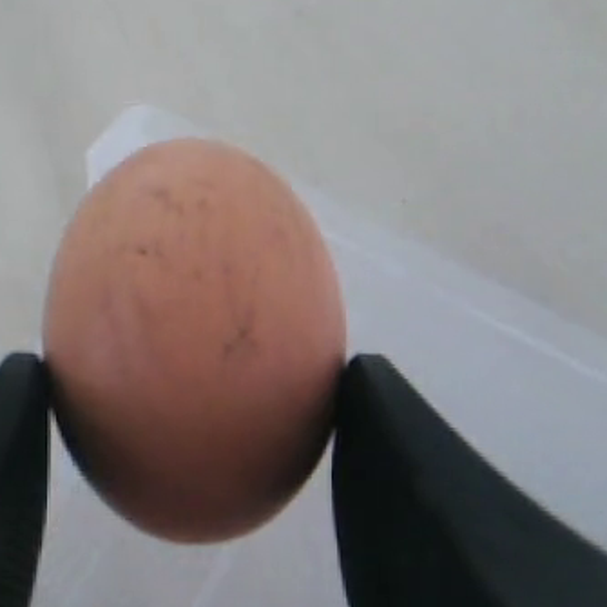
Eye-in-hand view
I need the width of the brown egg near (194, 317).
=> 3.7 cm
